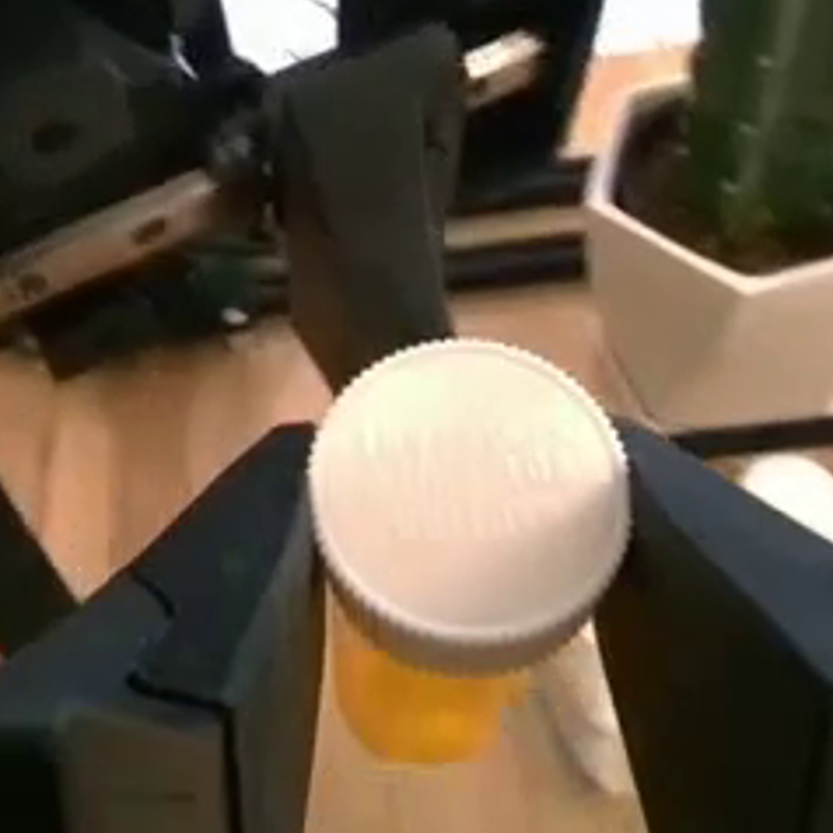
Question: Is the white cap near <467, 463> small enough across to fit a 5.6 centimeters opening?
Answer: Yes.

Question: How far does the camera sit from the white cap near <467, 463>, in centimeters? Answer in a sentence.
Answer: That's 9 centimeters.

